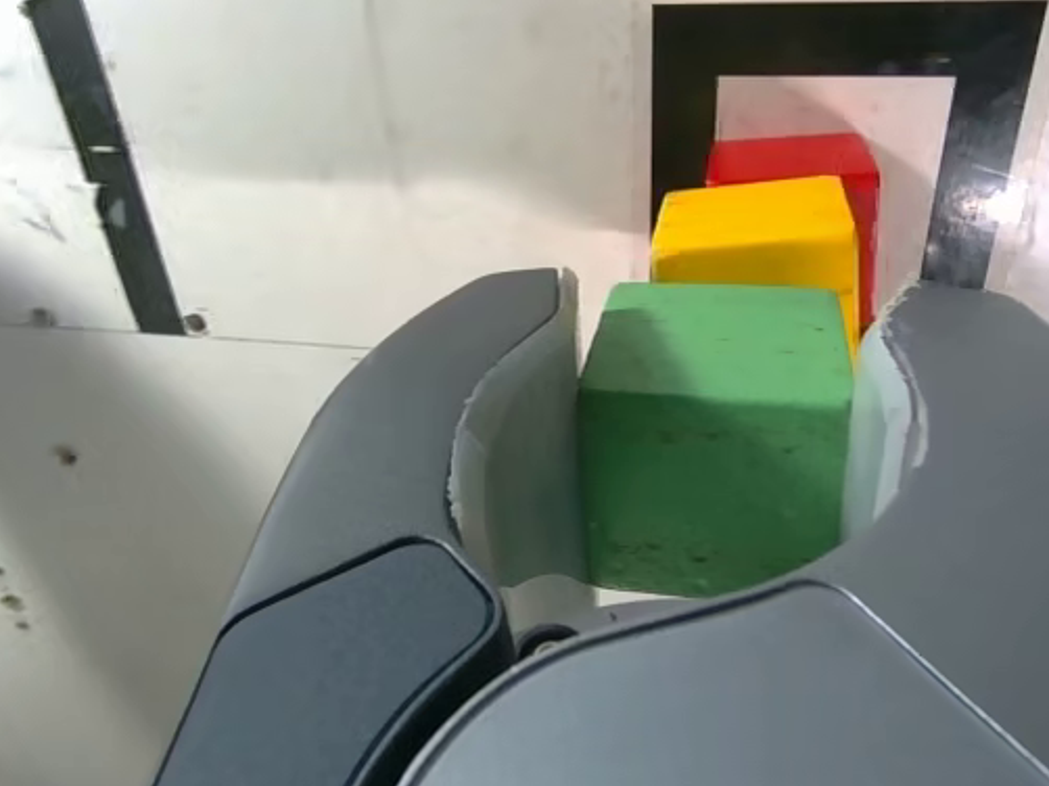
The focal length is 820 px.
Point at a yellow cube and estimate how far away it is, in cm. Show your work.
Position in the image: (767, 230)
Opposite edges: (653, 264), (857, 264)
Span in the image = 857 - 653 = 204 px
True span ≈ 4.0 cm
Depth = focal length * true span / span in the image = 820 * 4.0 / 204 = 16.1 cm
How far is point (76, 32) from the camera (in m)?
0.247
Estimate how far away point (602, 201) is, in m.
0.243
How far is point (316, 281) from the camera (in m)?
0.275
